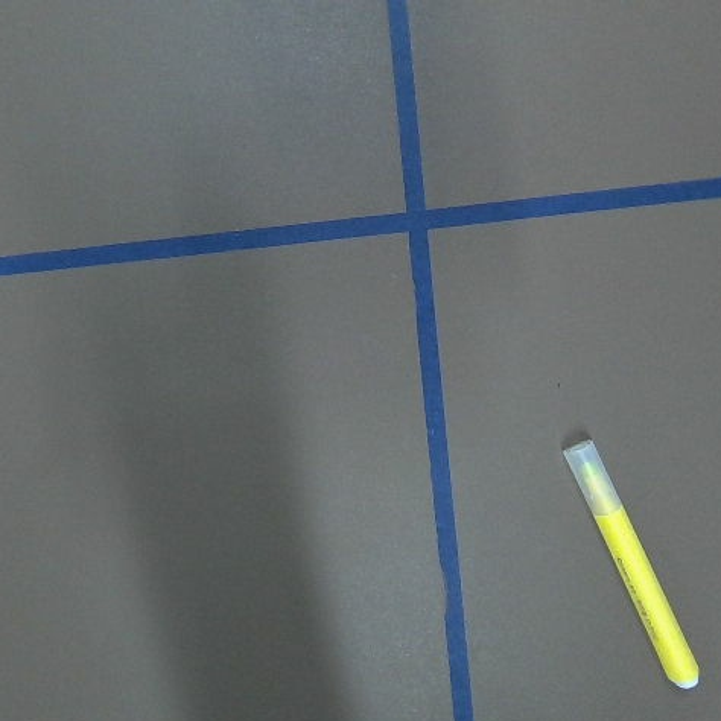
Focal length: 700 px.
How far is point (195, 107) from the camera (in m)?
0.367
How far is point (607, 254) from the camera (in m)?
0.358
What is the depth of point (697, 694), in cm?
36.4
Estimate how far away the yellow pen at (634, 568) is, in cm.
35.4
